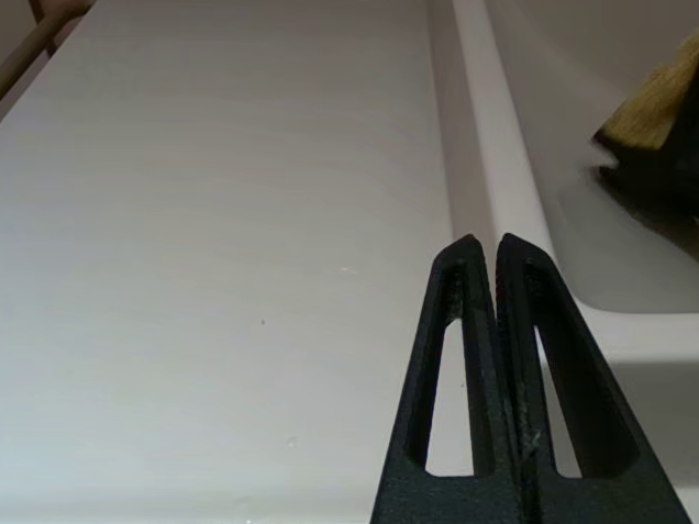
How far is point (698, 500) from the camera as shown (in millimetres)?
191

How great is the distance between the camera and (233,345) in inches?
10.12

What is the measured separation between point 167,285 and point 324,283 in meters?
0.060

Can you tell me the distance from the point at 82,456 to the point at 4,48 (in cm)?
50.7

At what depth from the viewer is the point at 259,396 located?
239 mm

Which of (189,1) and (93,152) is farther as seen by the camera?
(189,1)

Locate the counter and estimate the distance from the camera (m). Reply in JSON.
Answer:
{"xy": [162, 218], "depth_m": 0.316}

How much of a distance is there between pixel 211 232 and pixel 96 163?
81 mm

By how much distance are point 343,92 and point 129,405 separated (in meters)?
0.224

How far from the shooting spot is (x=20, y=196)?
1.078 feet

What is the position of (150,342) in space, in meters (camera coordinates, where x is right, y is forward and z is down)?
(-0.070, 0.259, 0.029)

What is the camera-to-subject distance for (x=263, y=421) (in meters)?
0.231

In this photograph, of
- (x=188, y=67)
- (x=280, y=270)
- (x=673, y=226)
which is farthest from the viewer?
(x=188, y=67)

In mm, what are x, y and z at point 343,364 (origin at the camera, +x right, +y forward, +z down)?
(-2, 248, 36)

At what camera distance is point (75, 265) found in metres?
0.293

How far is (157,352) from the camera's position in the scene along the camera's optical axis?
25.6 centimetres

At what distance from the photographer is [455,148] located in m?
0.293
